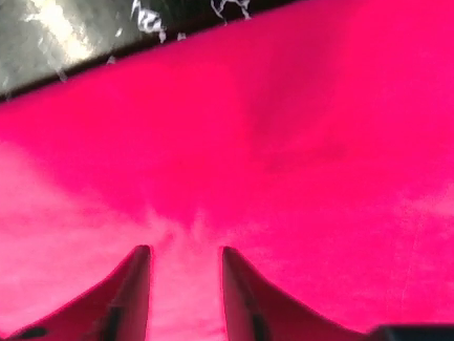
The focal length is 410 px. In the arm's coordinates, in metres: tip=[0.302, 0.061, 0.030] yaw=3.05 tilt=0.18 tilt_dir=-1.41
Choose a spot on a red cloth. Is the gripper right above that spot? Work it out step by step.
Red cloth: at (330, 135)
Going straight down, the gripper lands at: (187, 222)
Gap right in the image ≈ 0.047 m
Gap up in the image ≈ 0.043 m
Image right, in the arm's axes = (cos(yaw), sin(yaw)) = (cos(3.05), sin(3.05)) = (-0.996, 0.091)
Image up, in the arm's axes = (-sin(yaw), cos(yaw)) = (-0.091, -0.996)
Move = gap right · image right + gap up · image up = 0.047 · (-0.996, 0.091) + 0.043 · (-0.091, -0.996) = (-0.051, -0.039) m
New position = tip + move = (0.302, 0.061) + (-0.051, -0.039) = (0.251, 0.022) m
Length of the move = √((-0.051)² + (-0.039)²) = 0.064 m
Lined up (within 0.02 m)? 0.064 ≥ 0.02, so no
